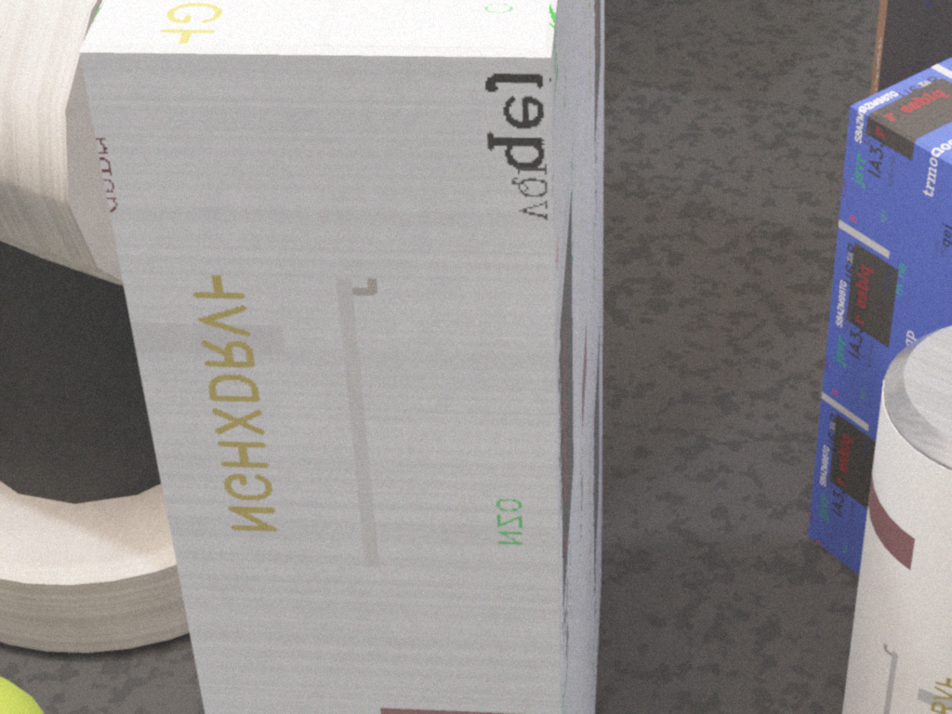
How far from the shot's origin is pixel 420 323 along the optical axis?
10.02 inches

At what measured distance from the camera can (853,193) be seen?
1.619 feet

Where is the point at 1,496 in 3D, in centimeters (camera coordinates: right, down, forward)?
(-13.3, 3.9, 55.0)

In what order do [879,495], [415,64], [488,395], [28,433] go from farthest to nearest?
[28,433]
[879,495]
[488,395]
[415,64]

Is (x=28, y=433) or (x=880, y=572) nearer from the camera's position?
(x=880, y=572)

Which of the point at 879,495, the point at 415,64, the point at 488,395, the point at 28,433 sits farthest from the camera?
the point at 28,433

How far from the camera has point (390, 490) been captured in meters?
0.274

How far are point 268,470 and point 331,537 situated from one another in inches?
0.59

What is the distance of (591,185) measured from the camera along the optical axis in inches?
15.32

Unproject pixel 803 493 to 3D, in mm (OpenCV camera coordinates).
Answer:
(99, 41, 590)

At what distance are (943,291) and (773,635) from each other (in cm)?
11.8

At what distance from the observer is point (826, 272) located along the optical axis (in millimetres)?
673

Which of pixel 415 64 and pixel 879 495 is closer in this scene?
pixel 415 64

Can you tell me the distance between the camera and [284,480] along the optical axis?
27.5cm

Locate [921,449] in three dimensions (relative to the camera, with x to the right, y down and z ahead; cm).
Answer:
(9.3, 1.9, 41.1)

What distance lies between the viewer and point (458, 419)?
0.265 metres

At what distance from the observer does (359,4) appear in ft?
0.778

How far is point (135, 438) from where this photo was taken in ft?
1.762

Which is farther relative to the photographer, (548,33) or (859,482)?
(859,482)

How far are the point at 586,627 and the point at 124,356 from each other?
16.1cm

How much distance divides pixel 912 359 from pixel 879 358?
8.5 cm

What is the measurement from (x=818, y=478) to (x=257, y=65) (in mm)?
356
